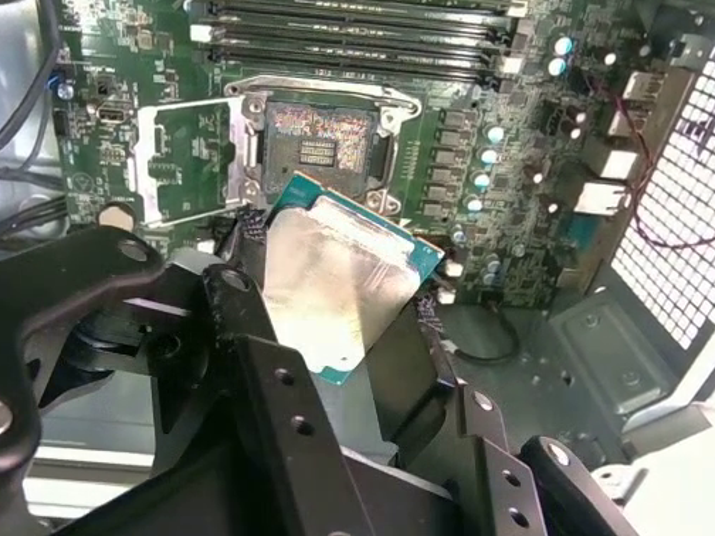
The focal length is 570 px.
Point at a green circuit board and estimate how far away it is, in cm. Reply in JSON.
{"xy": [468, 50], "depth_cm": 27.4}
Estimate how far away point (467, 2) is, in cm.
26.1
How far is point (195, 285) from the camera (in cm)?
11.4
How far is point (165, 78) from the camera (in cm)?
28.8
